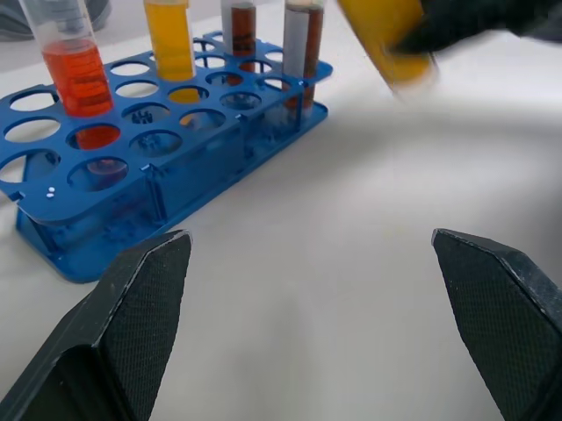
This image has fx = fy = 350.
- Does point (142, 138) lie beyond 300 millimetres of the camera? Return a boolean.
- false
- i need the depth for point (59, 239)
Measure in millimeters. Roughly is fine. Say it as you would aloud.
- one hundred eighty-five millimetres
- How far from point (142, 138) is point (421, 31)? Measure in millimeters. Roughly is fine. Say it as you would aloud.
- one hundred fifty-two millimetres
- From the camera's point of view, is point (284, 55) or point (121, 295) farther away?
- point (284, 55)
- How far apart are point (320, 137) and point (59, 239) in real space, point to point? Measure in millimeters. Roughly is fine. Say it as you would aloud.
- one hundred ninety-six millimetres
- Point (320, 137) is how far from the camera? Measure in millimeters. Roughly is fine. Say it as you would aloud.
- two hundred eighty-six millimetres
